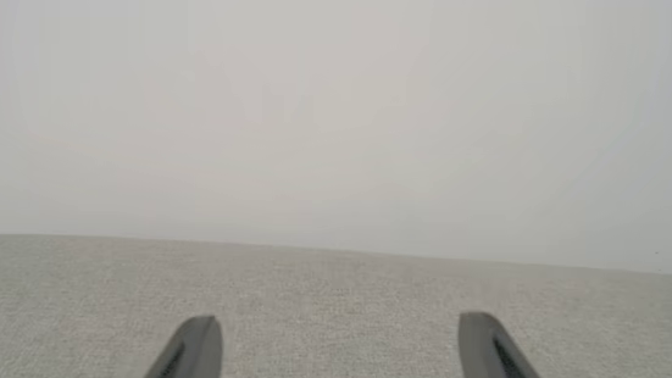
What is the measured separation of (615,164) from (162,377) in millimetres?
717

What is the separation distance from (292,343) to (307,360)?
0.021 m

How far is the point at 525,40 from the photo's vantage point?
64.9 centimetres

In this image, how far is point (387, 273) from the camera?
477 mm

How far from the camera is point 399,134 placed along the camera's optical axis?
675 mm

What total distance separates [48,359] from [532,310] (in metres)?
0.325

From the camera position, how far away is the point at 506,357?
0.089 metres

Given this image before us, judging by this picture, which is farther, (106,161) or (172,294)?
(106,161)

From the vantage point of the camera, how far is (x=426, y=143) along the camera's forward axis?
2.234 feet

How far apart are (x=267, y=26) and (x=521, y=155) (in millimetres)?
320

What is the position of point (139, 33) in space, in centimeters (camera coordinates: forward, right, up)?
(62.2, -20.0, 15.9)

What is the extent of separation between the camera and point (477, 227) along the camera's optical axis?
0.720 metres

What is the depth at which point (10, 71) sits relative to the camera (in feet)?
2.054

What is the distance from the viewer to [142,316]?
1.293 feet

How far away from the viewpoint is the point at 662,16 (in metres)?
0.650

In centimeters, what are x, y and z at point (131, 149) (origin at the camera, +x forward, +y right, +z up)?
(66.1, -22.4, 4.4)

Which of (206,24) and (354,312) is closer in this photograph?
(354,312)

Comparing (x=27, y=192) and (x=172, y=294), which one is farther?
(x=27, y=192)

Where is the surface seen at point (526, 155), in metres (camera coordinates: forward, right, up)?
(0.694, 0.222, 0.040)

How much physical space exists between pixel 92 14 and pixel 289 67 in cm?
20.3

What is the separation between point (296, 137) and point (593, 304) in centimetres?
35.7
